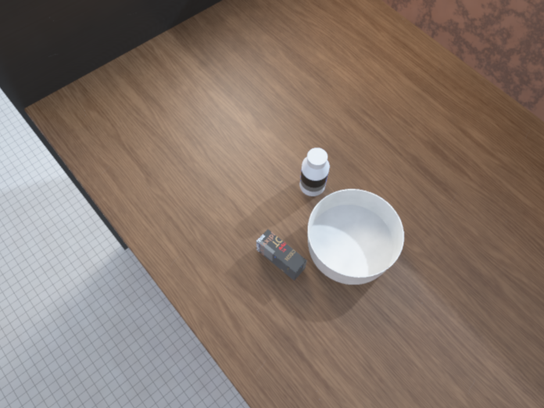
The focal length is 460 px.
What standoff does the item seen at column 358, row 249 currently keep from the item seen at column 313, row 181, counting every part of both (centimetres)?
2.7 centimeters

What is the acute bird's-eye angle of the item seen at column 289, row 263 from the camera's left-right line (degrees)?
41 degrees

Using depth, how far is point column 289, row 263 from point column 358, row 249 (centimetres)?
11.7 centimeters

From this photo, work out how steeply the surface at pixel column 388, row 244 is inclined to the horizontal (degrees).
0 degrees

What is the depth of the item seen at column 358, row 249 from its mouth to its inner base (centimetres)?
4.3 centimeters

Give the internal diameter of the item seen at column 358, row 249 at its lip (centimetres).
13.8 centimeters

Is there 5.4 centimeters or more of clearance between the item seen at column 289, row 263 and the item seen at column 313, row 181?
yes

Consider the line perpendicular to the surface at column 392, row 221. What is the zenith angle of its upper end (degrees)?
85 degrees

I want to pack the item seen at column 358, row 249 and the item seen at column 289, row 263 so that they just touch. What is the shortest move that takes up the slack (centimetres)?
1.3 centimeters

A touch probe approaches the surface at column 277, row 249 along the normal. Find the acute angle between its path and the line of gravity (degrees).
0 degrees

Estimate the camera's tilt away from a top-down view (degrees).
27 degrees

